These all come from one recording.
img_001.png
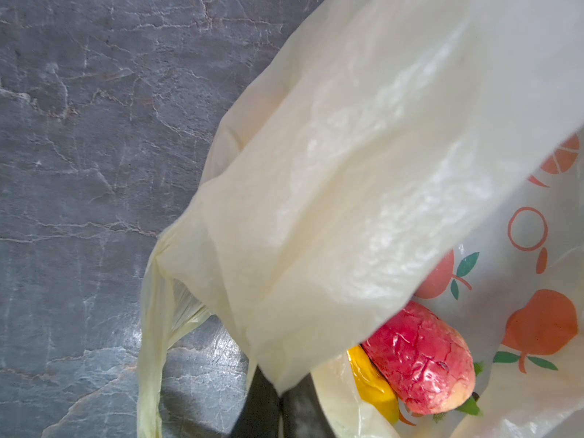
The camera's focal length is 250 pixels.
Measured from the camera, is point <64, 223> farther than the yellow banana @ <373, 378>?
No
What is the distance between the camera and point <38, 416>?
Around 12.0 centimeters.
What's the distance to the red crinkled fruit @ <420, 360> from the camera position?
About 13.7 centimeters.
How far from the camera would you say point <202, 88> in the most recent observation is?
I'd estimate 13.8 centimeters.
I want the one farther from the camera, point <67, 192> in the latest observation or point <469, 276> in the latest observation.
Point <469, 276> in the latest observation sits farther back.
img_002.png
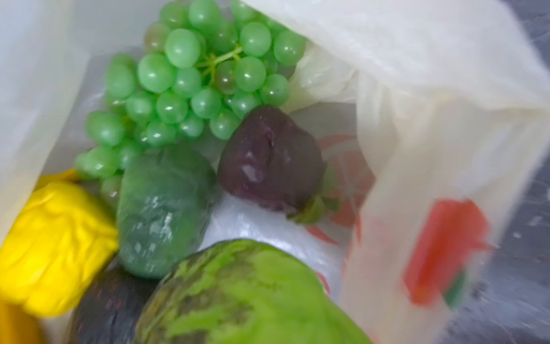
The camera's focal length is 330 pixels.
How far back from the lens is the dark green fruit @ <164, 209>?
17.1 centimeters, roughly.
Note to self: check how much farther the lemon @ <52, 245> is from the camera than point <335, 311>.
That's about 9.4 centimeters.
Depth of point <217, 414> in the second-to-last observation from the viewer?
It's 14.2 centimeters away.
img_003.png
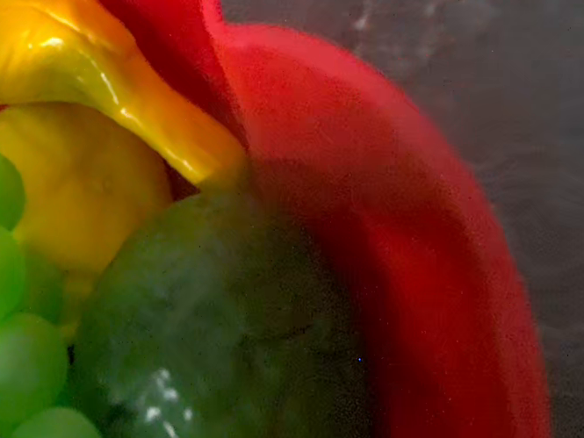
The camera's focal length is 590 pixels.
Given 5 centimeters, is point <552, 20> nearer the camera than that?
No
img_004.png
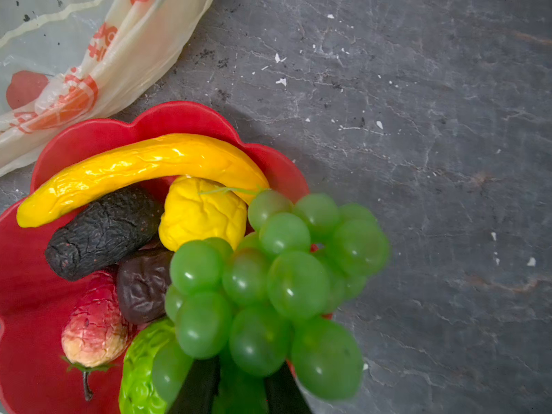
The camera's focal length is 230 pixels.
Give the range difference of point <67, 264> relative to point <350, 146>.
Something like -11.3 centimeters.
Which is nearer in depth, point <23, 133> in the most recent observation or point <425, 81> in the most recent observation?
That's point <23, 133> in the most recent observation.
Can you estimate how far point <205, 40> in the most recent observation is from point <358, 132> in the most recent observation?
My estimate is 18.4 centimeters.
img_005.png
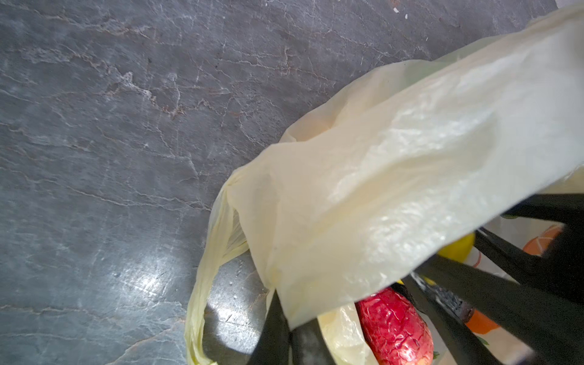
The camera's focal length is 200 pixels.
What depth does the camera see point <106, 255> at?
About 12.2 centimeters.
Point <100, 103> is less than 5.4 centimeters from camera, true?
No
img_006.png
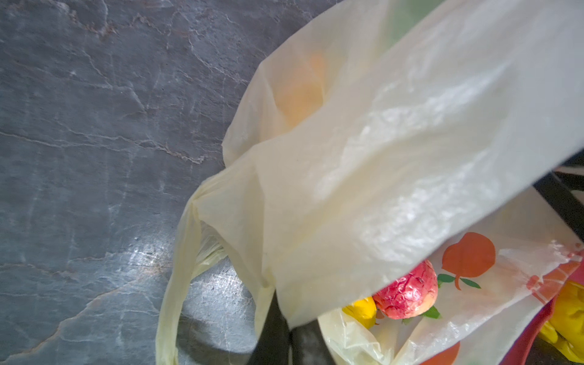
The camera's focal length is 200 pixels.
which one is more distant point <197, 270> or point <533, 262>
That's point <533, 262>.
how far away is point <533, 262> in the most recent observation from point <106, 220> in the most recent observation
That's roughly 29.0 centimeters.
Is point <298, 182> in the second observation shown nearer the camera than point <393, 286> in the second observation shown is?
No
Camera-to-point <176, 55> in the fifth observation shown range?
The camera is 13.9 centimeters from point <176, 55> in the fifth observation shown.
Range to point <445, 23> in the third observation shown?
It's about 12.5 centimeters away.
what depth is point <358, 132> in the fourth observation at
It's about 26.0 centimeters away.
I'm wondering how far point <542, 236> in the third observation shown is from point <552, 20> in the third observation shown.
Somewhere around 3.5 centimeters.
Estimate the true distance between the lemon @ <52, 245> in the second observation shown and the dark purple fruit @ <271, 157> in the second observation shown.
It comes to 12.5 centimeters.
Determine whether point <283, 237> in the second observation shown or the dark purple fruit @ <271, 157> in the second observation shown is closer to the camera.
Should be the dark purple fruit @ <271, 157> in the second observation shown.
